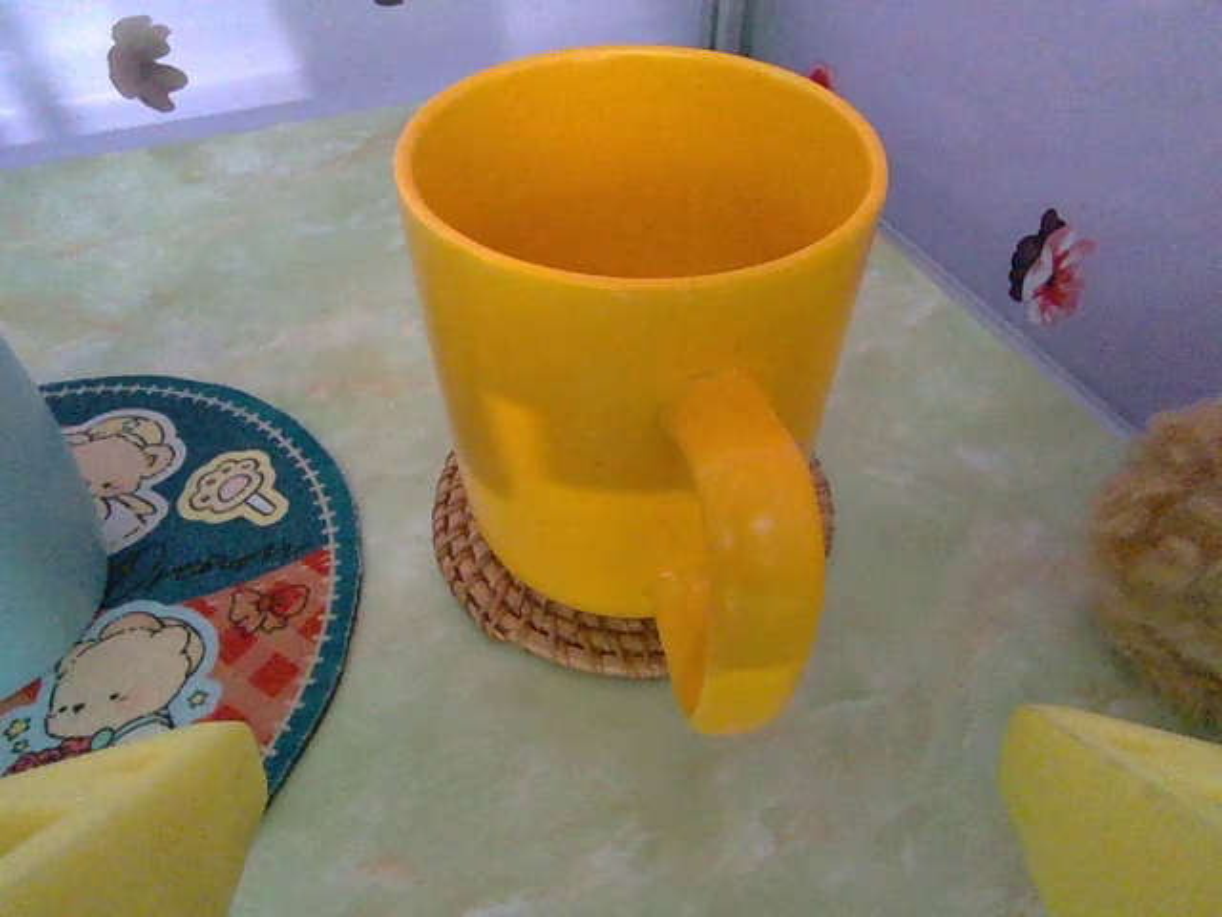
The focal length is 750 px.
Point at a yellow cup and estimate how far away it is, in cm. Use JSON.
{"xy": [631, 306], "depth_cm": 9.5}
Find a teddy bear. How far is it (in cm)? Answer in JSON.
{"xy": [1165, 554], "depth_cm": 11.3}
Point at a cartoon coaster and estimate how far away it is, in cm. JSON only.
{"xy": [182, 554], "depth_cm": 19.2}
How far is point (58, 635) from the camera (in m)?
0.17
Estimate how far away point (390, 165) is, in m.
0.33
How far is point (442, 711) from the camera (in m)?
0.17
